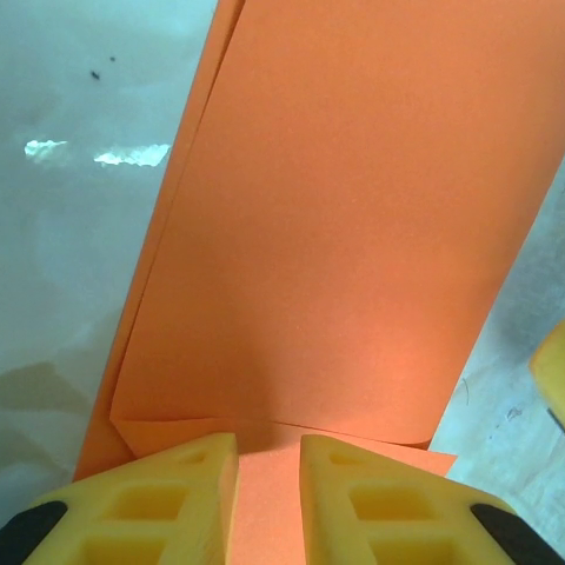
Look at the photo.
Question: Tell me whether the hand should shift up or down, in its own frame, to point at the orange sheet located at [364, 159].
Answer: up

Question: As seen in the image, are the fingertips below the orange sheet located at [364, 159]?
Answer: yes

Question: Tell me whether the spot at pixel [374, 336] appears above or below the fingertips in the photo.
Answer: above

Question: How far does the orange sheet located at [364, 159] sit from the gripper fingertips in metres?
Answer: 0.062 m

